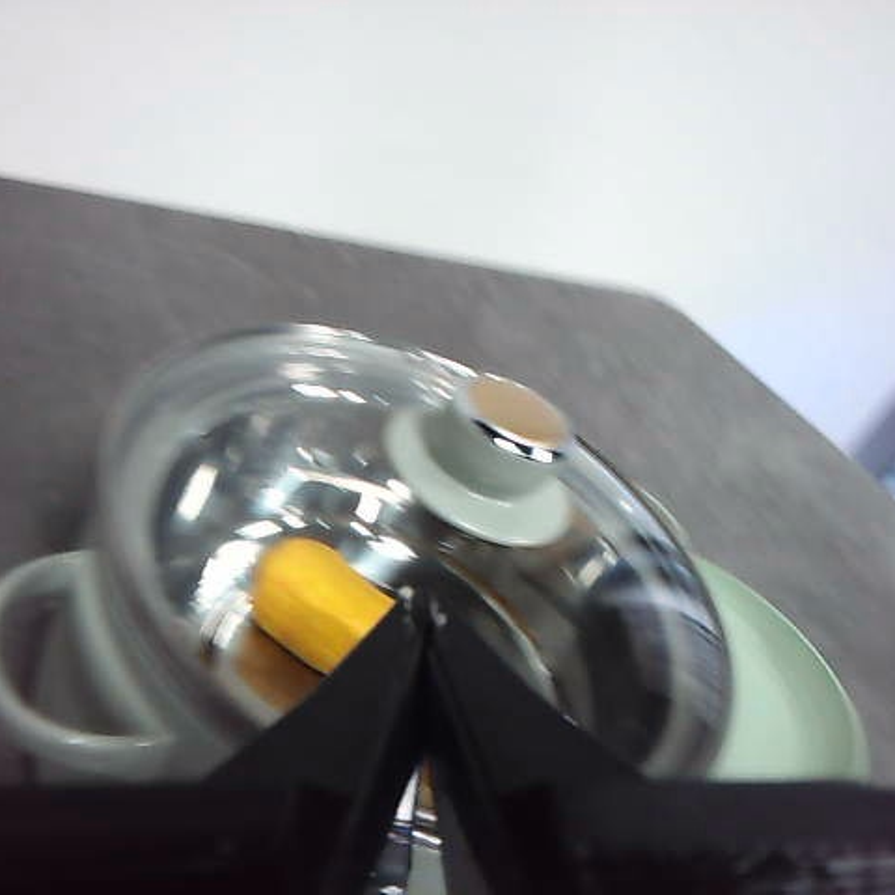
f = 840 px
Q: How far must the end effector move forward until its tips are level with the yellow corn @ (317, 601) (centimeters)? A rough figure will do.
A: 18 centimeters
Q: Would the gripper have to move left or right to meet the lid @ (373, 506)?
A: left
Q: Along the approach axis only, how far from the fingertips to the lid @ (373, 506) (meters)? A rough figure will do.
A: 0.24 meters
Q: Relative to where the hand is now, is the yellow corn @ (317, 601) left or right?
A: left
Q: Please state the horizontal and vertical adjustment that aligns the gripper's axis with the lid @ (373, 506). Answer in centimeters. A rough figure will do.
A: left: 2 centimeters and down: 9 centimeters
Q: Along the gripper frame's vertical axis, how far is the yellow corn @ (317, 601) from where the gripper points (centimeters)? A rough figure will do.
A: down: 11 centimeters
